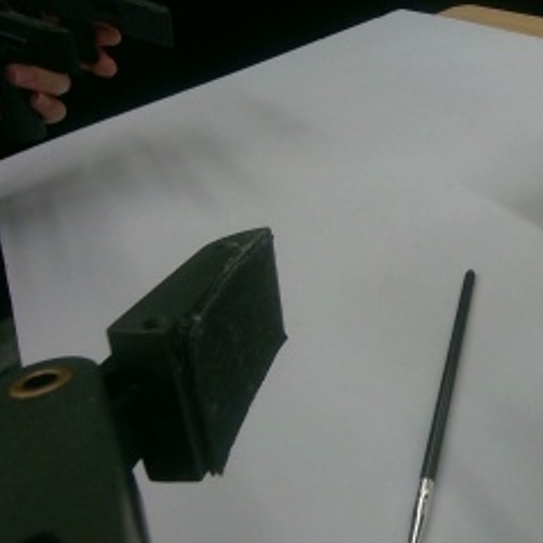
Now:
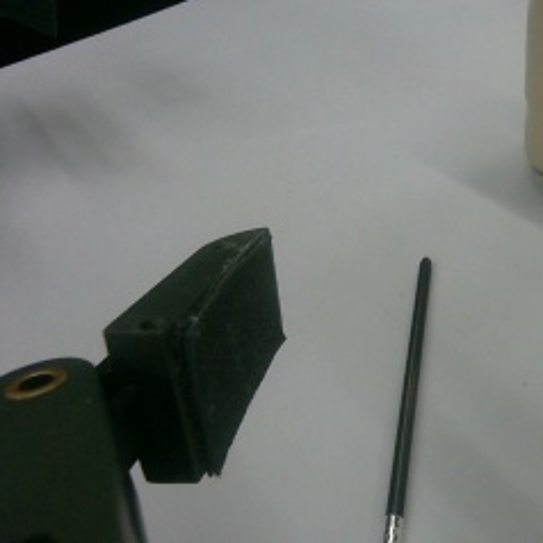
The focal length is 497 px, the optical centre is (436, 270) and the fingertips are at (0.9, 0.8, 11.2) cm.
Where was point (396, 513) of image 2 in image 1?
[428, 476]
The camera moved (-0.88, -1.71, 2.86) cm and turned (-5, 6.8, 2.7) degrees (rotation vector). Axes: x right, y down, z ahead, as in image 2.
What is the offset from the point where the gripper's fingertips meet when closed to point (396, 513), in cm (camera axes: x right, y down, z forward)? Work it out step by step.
In image 1: (428, 476)
Lens distortion: small
Corrected for the turn = (428, 476) rotated by (5, -6.8, -2.7) degrees = (378, 430)
Parallax in y = 430 - 513 = -83 px
Pixels from centre = 430 - 270 = 160 px
Depth = (focal length * move down - pixels from centre * move ahead) / parallax = (497 * (-1.71) - 160 * 2.86) / (-83) = (-849.87 - 457.6) / (-83) = -1307.47 / (-83) = 15.8 cm
Right of the camera = (x - centre x) * depth / focal length = (396 - 436) * 15.8 / 497 = -1.3 cm
Down from the camera = (y - centre y) * depth / focal length = (513 - 270) * 15.8 / 497 = 7.7 cm
Offset = (right, down, depth) - fingertips = (-1.3, 7.7, 15.8) - (0.9, 0.8, 11.2) = (-2.2, 6.9, 4.6) cm
Would the fingertips close on that exact spot? no
